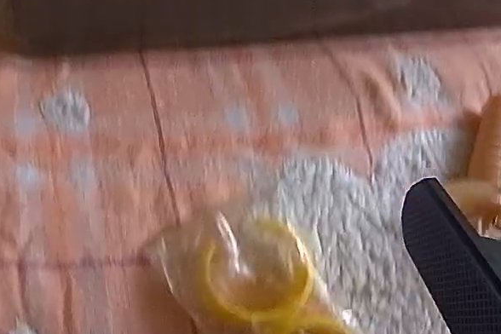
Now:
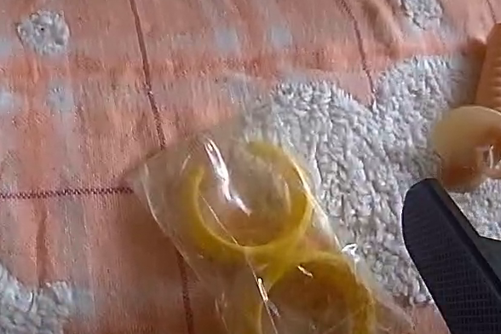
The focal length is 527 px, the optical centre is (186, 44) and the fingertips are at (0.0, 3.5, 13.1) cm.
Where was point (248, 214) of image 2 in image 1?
[255, 283]
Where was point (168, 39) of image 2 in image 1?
[182, 117]
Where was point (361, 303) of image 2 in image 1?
out of view
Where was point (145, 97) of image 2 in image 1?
[161, 174]
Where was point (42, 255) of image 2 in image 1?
[68, 320]
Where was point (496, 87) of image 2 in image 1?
[488, 158]
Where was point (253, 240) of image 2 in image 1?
[259, 307]
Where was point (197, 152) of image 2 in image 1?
[209, 227]
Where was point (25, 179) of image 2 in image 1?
[51, 251]
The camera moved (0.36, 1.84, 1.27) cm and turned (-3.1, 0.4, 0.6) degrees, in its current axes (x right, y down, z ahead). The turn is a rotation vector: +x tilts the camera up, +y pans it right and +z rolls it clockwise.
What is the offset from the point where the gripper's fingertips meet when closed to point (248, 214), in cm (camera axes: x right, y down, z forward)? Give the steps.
Match in image 1: (255, 283)
Lens distortion: too large to triangulate
Depth by eye ~ 14.4 cm
Right of the camera ~ 1.8 cm
Down from the camera ~ 4.8 cm
From the fingertips = (right, down, depth) - fingertips = (1.8, 4.8, 14.4) - (0.0, 3.5, 13.1) = (1.8, 1.3, 1.3) cm
Would closing now pinch that exact spot? maybe
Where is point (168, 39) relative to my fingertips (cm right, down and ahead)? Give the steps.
Match in image 1: (182, 117)
Lens distortion: small
Without the rotation = (182, 117) rotated by (3.1, -0.4, -0.6) degrees = (179, 88)
Parallax in y = 88 - 39 = 49 px
Pixels from centre = 88 - 44 = 44 px
Depth = (focal length * move down - pixels from centre * move ahead) / parallax = (527 * 1.84 - 44 * 1.27) / 49 = (969.68 - 55.88) / 49 = 913.8 / 49 = 18.6 cm
Right of the camera = (x - centre x) * depth / focal length = (168 - 186) * 18.6 / 527 = -0.6 cm
Down from the camera = (y - centre y) * depth / focal length = (39 - 44) * 18.6 / 527 = -0.2 cm
From the fingertips = (right, down, depth) - fingertips = (-0.6, -0.2, 18.6) - (0.0, 3.5, 13.1) = (-0.6, -3.7, 5.5) cm
Would closing now pinch that exact spot? no
